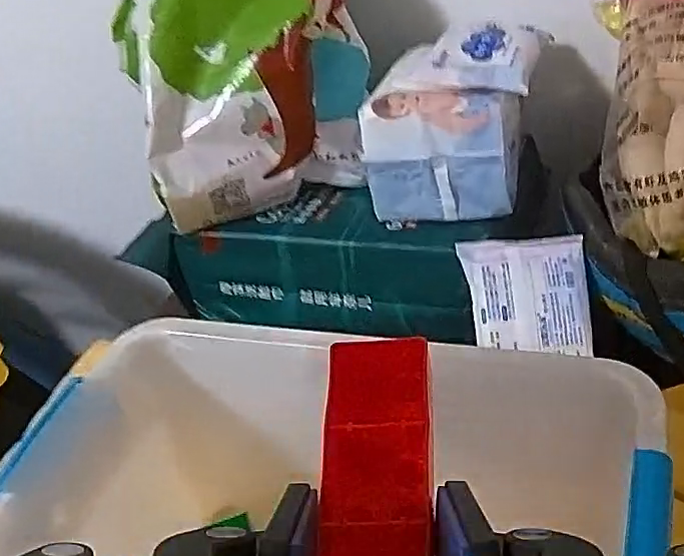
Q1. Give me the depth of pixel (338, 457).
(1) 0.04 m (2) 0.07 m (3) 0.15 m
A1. 3

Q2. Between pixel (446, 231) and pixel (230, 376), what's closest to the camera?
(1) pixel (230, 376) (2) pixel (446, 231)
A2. 1

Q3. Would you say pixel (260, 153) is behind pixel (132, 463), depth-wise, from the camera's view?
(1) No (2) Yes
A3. 2

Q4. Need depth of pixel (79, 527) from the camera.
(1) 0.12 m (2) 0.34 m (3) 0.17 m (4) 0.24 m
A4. 2

